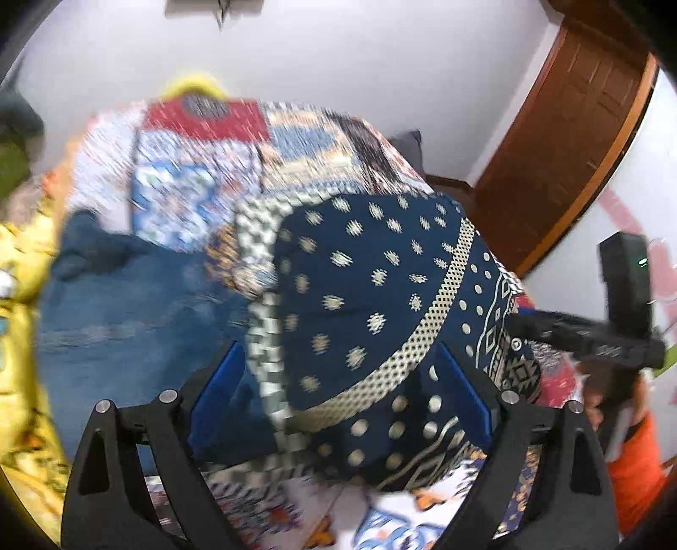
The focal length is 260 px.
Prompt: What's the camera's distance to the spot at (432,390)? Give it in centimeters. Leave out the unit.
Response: 13.4

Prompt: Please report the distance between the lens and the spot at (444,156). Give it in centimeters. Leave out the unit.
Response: 166.6

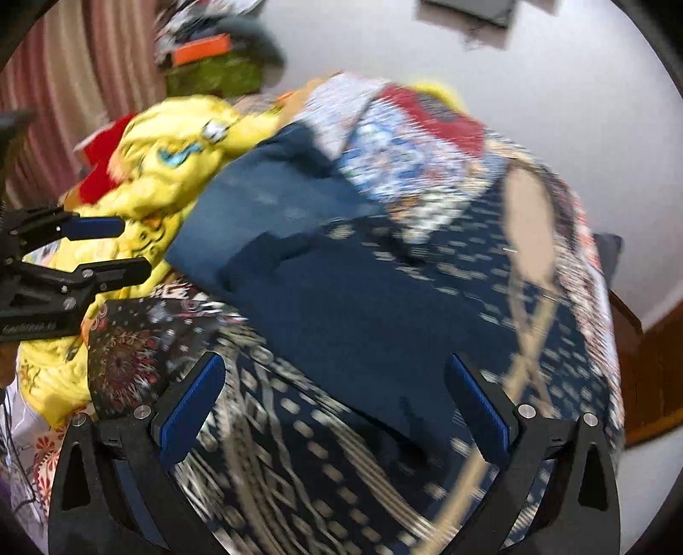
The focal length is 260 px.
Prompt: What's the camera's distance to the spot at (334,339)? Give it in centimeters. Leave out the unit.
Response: 19.3

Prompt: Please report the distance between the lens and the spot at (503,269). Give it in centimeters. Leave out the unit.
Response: 23.8

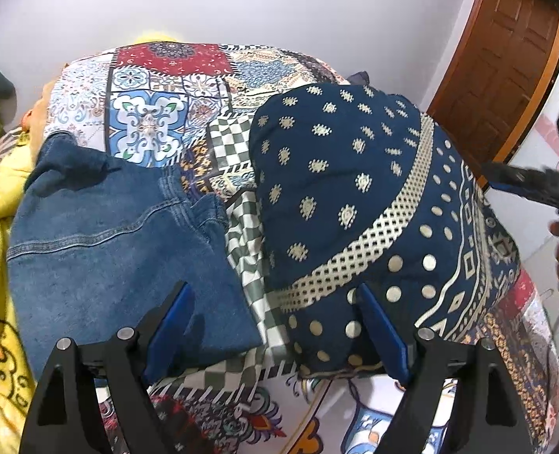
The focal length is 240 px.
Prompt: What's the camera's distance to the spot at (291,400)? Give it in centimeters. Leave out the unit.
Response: 12.9

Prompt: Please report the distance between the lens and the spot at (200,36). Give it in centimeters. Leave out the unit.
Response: 83.0

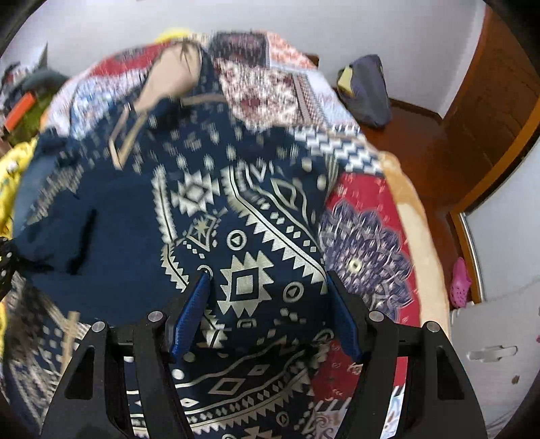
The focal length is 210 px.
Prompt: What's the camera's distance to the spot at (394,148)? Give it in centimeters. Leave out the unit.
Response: 97.2

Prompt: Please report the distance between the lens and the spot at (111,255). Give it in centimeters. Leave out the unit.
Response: 14.2

